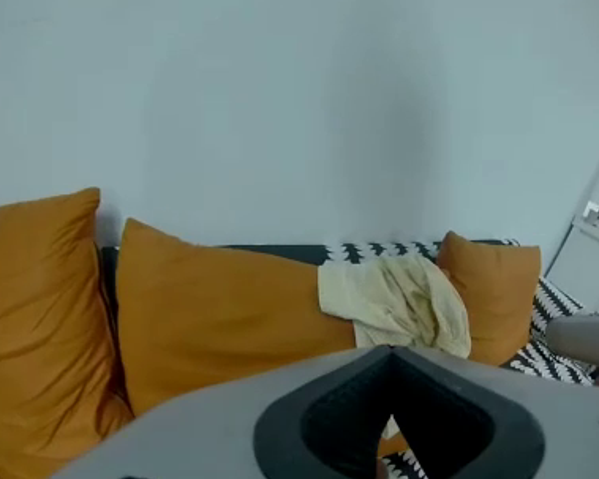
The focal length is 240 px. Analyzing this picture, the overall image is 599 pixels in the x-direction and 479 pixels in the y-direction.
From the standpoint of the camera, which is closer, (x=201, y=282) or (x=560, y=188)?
(x=201, y=282)

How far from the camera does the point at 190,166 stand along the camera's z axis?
0.381 m

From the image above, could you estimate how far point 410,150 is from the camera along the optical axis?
435mm

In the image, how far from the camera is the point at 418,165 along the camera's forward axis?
1.490 feet

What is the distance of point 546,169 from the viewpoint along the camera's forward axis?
54.7 cm

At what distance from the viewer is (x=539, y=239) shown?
764 mm

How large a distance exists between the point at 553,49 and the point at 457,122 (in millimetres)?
496

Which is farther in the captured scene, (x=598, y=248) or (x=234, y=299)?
(x=598, y=248)

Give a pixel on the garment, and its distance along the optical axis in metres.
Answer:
[395, 301], 0.281 metres

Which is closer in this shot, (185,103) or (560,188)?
(185,103)

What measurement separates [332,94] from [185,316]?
0.386 m

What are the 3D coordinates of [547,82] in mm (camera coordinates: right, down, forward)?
(695, -501, 374)

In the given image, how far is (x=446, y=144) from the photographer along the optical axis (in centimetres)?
44.0

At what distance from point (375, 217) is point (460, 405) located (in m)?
0.471

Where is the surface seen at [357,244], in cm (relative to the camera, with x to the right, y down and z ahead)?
(12.6, 1.1, 51.2)

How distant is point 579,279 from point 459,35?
1.545 m

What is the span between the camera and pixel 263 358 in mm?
288

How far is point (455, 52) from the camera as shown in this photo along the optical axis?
336 millimetres
